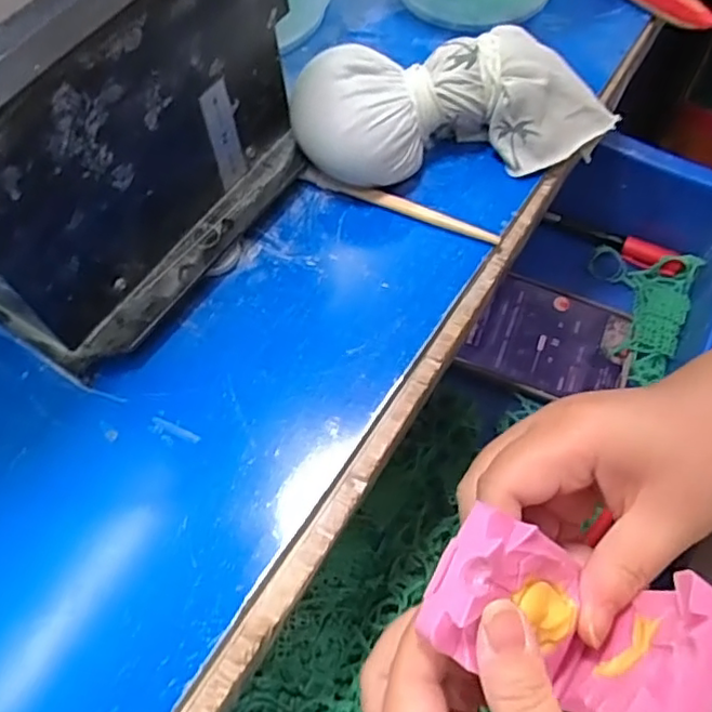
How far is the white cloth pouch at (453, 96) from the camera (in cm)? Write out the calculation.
Opposite edges: (292, 127), (593, 92)
Real size ≈ 13.9 cm
Apparent size = √((593 - 292)² + (127 - 92)²) = 303 px
Focal length ≈ 650 px
Depth = focal length × real size / apparent size = 650 × 13.9 / 303 = 29.8 cm
